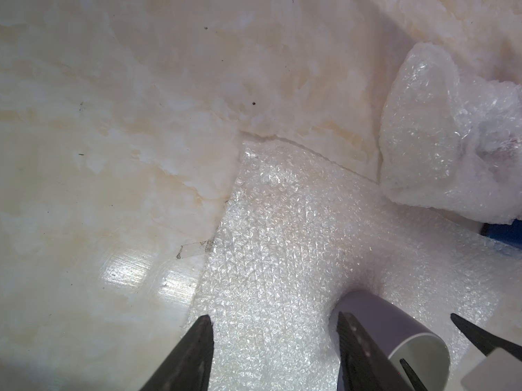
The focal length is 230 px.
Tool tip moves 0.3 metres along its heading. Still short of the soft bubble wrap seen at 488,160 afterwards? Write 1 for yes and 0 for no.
0

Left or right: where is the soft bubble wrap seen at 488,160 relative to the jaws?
right

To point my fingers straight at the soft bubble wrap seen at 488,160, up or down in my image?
up

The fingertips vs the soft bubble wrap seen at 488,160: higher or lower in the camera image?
lower

